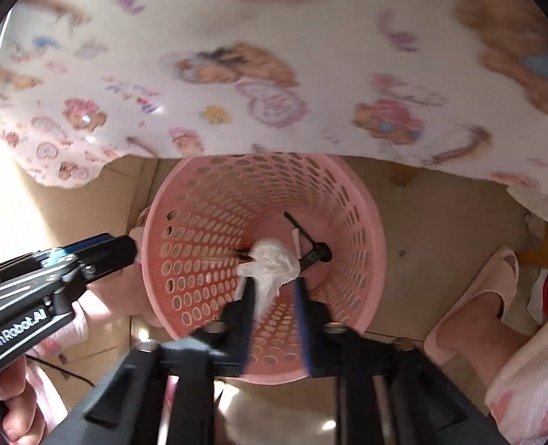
Operator: nearer the camera? the spot at pixel x=226, y=318 or the spot at pixel x=250, y=411
Answer in JSON.
Robot: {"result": "spot at pixel x=226, y=318"}
Operator: Can you tell me which is farther away, the spot at pixel x=368, y=304 or the spot at pixel x=377, y=152? Answer in JSON.
Robot: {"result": "spot at pixel x=368, y=304"}
Operator: How far from the spot at pixel x=250, y=411 is the spot at pixel x=377, y=152, in meters? Answer in JSON.
Robot: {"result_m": 0.552}
Operator: Give me the direct distance from the spot at pixel x=368, y=304 to the spot at pixel x=130, y=220. Use meters. Answer in JSON.
Robot: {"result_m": 0.503}
Operator: From where this photo was taken, how far away is the spot at pixel x=130, y=220, in meters? Answer in JSON.
Robot: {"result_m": 0.452}
Operator: Camera-to-spot at pixel x=391, y=220 range, in meters? Answer in JSON.
Robot: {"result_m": 0.358}
